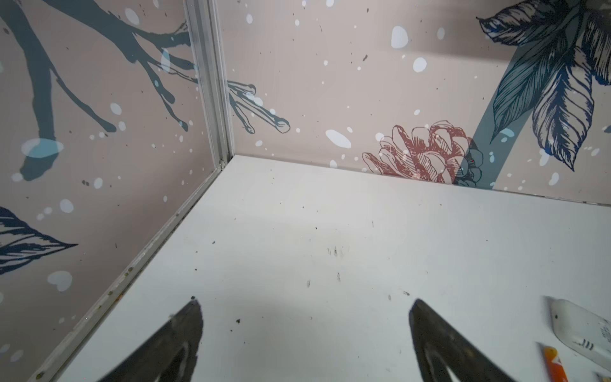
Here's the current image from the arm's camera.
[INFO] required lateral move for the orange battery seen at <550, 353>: Right
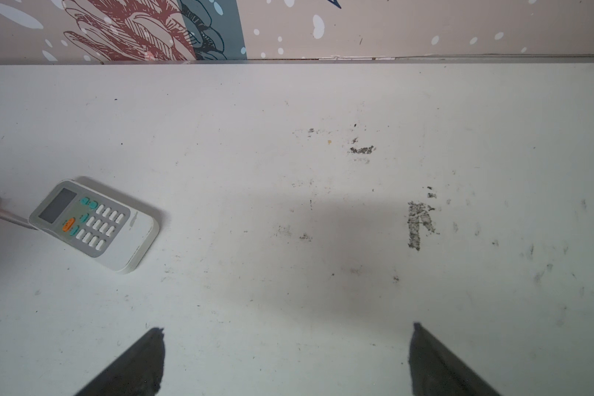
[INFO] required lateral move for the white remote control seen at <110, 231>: Left
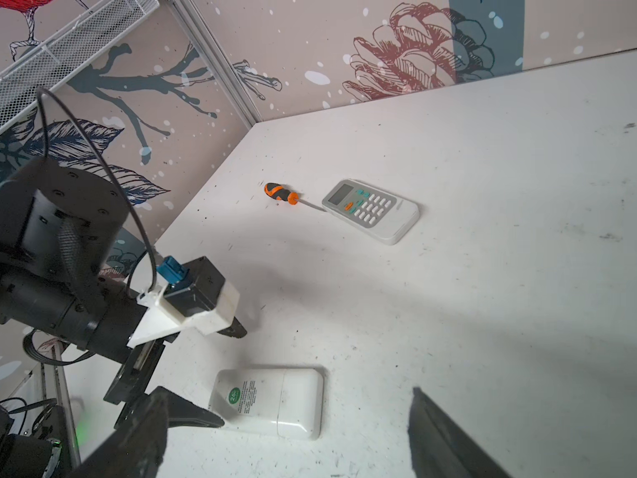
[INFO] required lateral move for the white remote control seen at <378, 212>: Right
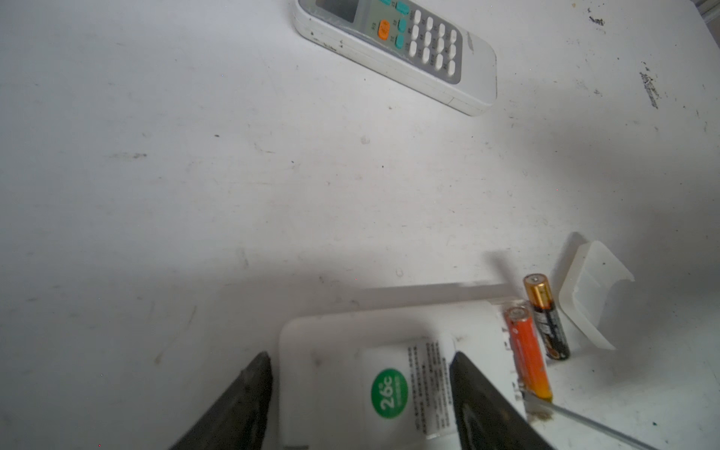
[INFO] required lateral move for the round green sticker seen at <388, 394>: Right
